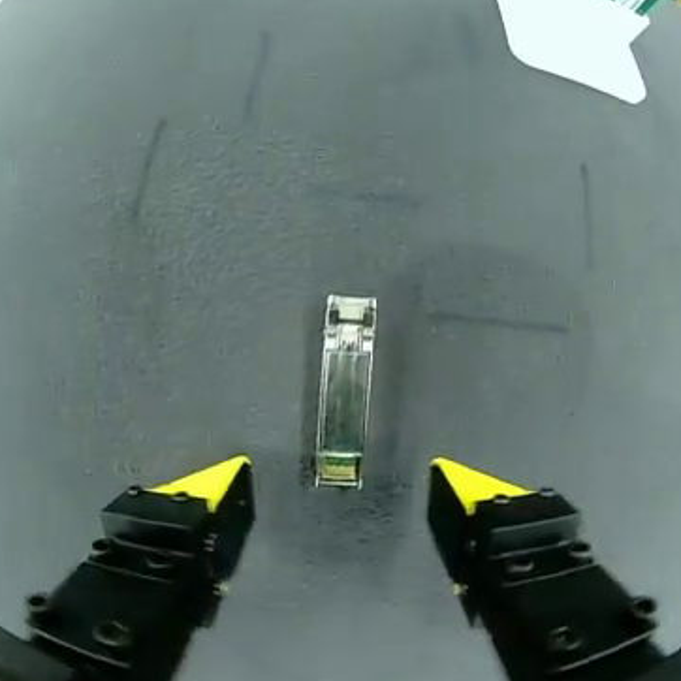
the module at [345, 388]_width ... 1.5 centimetres
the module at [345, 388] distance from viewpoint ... 11.8 centimetres
